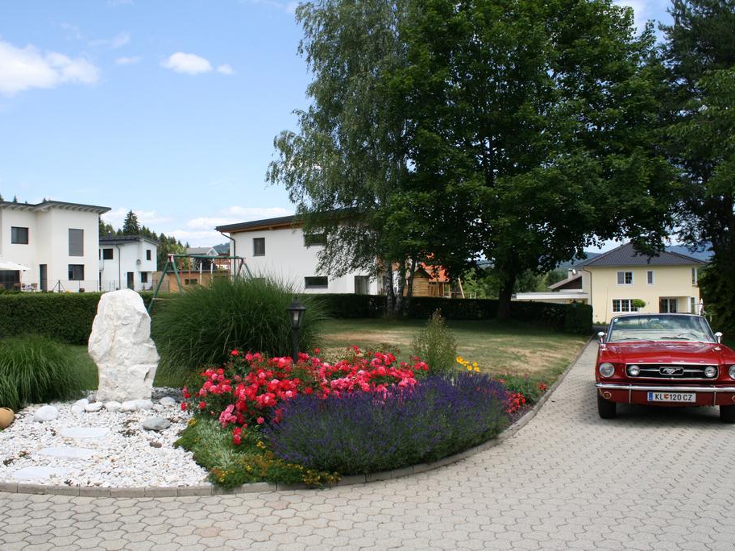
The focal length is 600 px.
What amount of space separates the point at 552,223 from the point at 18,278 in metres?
34.6

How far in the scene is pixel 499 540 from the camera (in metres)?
4.32

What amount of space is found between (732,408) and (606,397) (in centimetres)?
164

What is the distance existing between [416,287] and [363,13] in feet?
66.7

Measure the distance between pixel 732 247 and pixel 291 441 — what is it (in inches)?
932

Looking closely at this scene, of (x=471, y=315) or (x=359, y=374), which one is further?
(x=471, y=315)

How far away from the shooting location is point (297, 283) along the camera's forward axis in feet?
34.7

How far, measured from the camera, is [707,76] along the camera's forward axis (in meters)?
19.6

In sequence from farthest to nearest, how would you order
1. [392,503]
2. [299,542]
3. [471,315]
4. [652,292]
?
[652,292] → [471,315] → [392,503] → [299,542]

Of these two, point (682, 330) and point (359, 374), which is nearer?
point (359, 374)

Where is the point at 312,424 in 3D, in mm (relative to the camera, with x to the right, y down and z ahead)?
(-521, 1399, 5648)

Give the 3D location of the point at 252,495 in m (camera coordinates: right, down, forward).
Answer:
(-1.00, 1.92, 5.21)

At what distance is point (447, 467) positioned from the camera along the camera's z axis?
624 cm

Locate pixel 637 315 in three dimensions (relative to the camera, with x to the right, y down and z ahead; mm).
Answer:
(4544, 671, 10258)

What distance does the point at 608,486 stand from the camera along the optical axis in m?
5.61

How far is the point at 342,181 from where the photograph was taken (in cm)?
2415

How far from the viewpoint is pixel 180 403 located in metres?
8.12

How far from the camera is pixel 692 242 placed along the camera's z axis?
2782 cm

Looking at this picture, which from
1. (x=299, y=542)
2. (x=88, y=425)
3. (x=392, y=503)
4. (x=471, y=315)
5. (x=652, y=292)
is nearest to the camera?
(x=299, y=542)

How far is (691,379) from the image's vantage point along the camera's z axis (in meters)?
7.97

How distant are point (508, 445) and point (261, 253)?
34624 mm

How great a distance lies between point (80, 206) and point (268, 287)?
36783 millimetres
